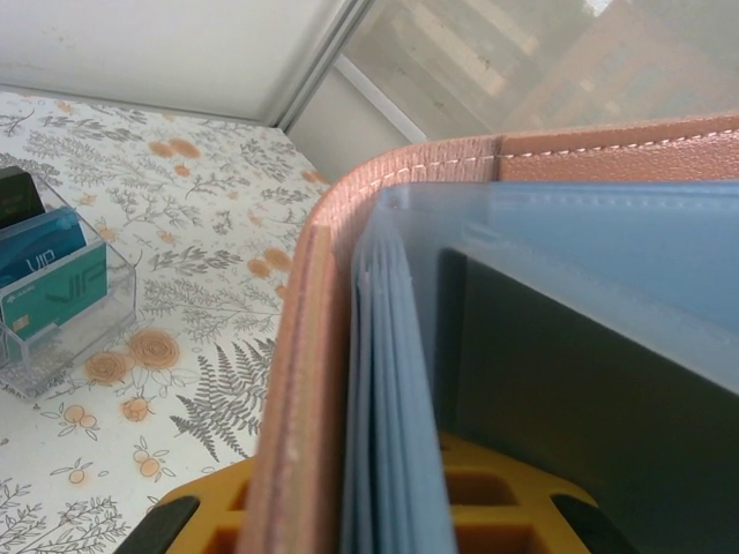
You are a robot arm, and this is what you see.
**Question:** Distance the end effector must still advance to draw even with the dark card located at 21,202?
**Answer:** approx. 23.4 cm

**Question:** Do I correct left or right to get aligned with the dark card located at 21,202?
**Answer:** left

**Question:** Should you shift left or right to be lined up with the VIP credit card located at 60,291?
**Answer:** left

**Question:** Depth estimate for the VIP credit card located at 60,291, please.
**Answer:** approx. 31.1 cm

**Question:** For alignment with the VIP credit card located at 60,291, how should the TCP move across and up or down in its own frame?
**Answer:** left by 21.4 cm, down by 7.1 cm

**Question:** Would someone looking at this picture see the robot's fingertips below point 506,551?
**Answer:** no

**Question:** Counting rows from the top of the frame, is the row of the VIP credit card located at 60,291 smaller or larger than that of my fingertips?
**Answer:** smaller

